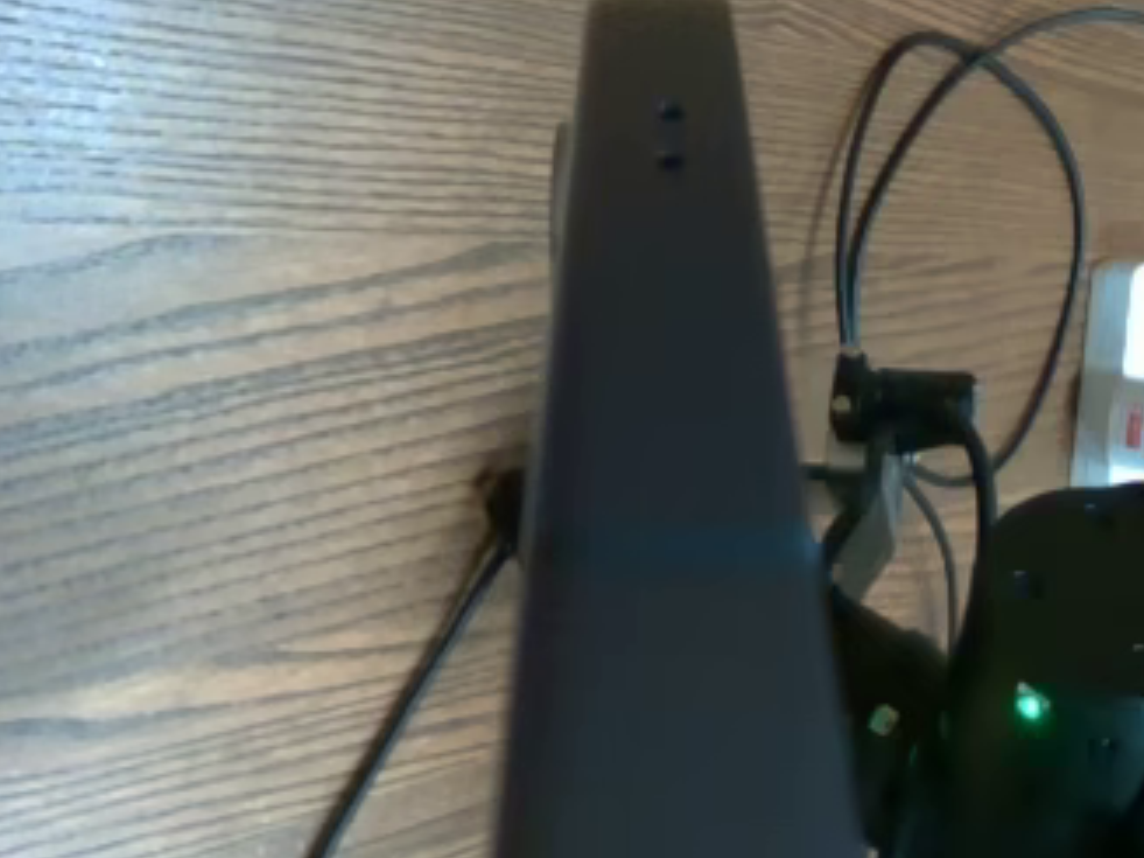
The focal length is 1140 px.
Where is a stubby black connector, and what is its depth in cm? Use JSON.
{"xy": [911, 407], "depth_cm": 33.5}
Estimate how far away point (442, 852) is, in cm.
39.1
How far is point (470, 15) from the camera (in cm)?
34.0
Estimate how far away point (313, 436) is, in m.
0.332
